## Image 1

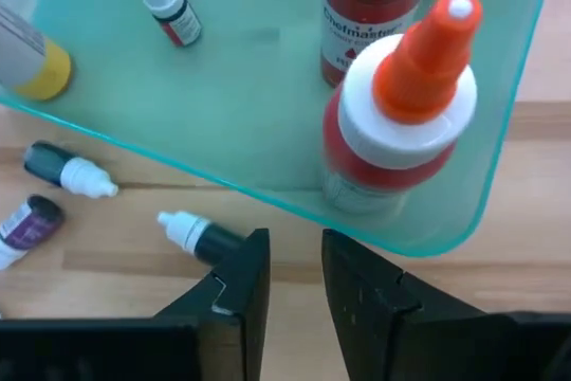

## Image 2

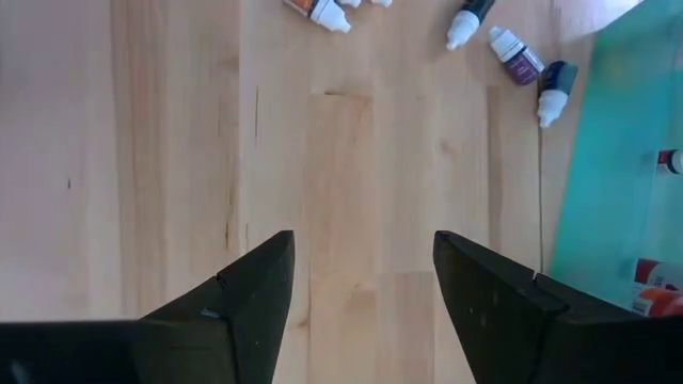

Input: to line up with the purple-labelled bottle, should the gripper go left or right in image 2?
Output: right
